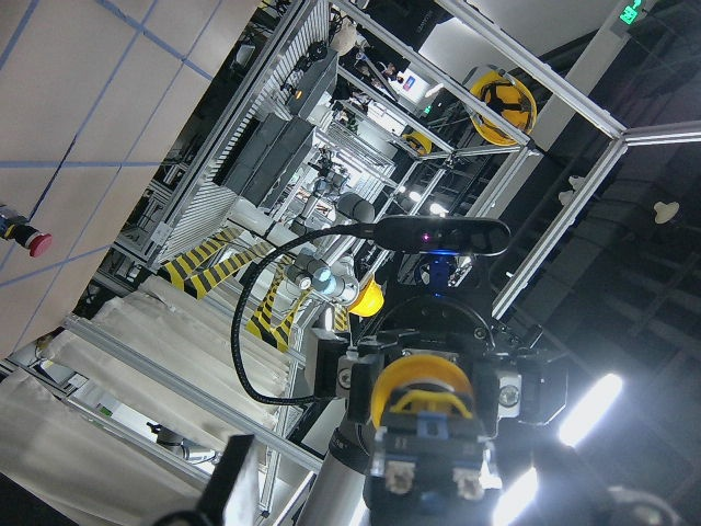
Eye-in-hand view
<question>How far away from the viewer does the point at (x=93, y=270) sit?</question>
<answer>That's 4.2ft.</answer>
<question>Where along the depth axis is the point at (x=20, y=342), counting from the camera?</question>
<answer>Depth: 3.6ft.</answer>
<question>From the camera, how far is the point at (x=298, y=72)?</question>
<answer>It's 7.2ft away.</answer>
